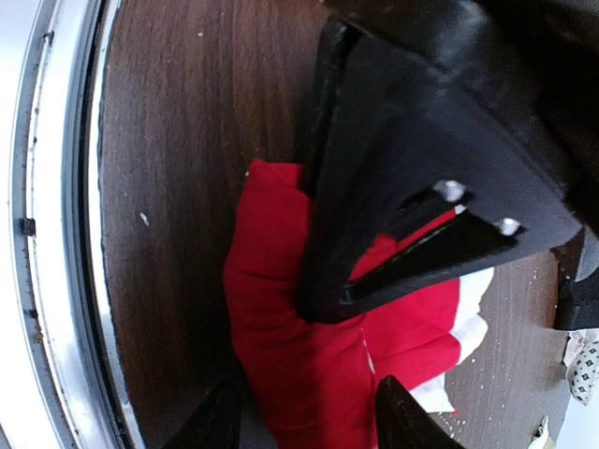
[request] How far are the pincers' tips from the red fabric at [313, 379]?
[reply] 0.6 cm.
